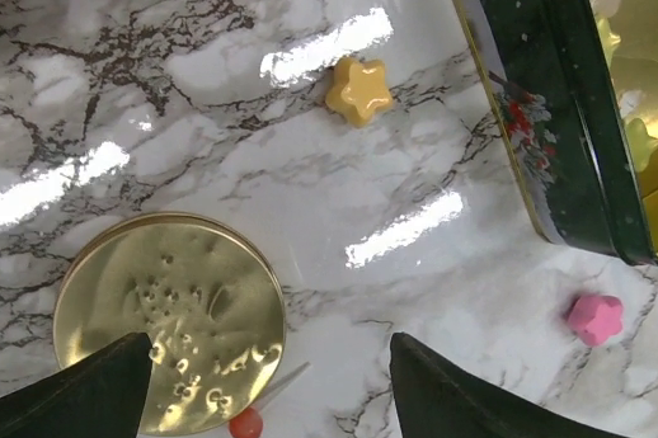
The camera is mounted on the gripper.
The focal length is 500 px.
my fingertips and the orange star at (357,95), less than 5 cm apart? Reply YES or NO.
NO

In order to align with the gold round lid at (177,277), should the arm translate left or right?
Left

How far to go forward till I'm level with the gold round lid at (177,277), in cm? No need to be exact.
3 cm

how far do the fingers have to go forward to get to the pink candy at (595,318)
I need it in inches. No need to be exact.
2 in

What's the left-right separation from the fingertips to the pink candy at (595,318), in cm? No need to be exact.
14 cm to the right

